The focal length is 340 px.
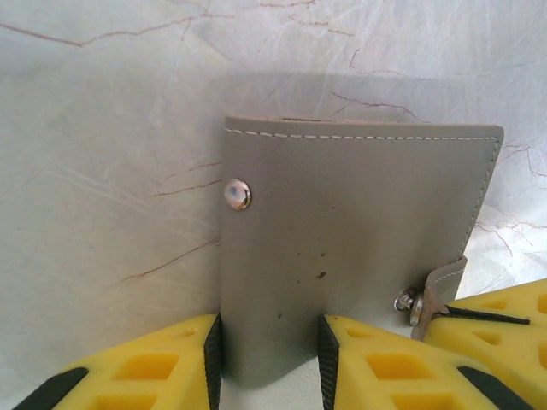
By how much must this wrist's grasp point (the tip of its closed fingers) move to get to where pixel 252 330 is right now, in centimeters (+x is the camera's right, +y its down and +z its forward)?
(-0.5, -0.5, -1.0)

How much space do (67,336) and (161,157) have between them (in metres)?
0.047

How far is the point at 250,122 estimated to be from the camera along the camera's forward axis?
0.220ft

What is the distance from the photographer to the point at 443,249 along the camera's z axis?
10.0cm

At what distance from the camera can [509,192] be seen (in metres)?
0.144

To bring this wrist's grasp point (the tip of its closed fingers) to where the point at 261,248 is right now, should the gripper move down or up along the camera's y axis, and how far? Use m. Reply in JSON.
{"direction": "up", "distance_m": 0.026}

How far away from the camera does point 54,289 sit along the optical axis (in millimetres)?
71

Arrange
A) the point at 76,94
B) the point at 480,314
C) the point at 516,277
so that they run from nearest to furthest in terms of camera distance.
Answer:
the point at 76,94, the point at 480,314, the point at 516,277

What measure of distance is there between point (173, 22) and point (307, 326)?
0.078m

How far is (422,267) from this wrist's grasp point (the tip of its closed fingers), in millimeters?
48

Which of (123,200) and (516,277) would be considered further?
(516,277)

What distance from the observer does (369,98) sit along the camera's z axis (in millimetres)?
93

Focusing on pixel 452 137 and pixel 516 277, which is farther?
pixel 516 277

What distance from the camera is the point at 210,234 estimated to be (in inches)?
3.28

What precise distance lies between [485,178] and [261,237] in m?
0.069

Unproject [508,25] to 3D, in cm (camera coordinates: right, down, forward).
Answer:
(7.8, -5.9, 10.8)

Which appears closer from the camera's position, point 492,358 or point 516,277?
point 492,358

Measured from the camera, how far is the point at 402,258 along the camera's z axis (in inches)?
3.70

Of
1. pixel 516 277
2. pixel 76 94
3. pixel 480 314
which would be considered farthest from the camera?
pixel 516 277

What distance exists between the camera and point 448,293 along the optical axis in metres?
0.108

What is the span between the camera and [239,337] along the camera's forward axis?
0.275 ft

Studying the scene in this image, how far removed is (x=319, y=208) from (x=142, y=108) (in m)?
0.043

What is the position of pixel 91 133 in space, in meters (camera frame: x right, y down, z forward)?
(-0.034, -0.014, 0.065)

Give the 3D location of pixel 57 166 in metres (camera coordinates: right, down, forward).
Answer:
(-0.041, -0.008, 0.064)

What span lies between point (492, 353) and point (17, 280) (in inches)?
3.99

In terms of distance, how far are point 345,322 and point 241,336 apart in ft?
0.085

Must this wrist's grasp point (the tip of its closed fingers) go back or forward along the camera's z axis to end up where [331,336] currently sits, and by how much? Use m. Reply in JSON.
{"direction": "back", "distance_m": 0.017}
